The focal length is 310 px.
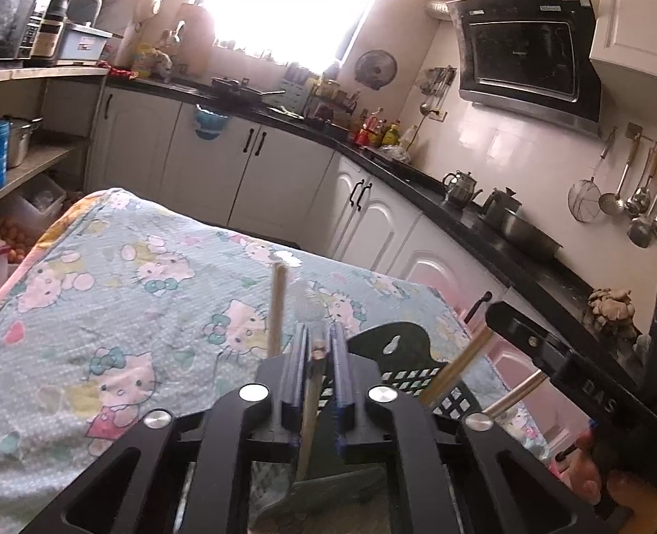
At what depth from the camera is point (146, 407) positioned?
220mm

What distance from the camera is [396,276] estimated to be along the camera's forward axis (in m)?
0.98

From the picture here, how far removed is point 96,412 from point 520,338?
0.32 meters

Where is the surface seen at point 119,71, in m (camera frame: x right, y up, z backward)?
(-0.974, 0.915, -0.995)

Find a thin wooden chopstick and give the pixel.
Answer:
[309,422]

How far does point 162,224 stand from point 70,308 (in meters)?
0.25

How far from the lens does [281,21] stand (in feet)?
5.23

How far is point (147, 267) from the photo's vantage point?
1.231 ft

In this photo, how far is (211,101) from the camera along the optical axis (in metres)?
1.25

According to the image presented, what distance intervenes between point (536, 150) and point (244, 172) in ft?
4.64

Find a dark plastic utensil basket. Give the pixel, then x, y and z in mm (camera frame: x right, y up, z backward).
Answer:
[407,367], at (64, -81, -235)

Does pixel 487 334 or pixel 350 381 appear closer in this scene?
pixel 350 381

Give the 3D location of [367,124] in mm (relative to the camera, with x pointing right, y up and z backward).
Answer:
(241, 861, -1741)

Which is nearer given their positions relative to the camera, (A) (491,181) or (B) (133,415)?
(B) (133,415)

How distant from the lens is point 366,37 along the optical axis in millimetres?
1717

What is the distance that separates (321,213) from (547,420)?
4.469ft

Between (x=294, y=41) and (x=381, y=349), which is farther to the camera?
(x=294, y=41)

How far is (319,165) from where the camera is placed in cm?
158.5

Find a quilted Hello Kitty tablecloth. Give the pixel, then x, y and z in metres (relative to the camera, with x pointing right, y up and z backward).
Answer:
(117, 321), at (-0.230, -0.061, -0.279)

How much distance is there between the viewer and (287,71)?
173.7 cm
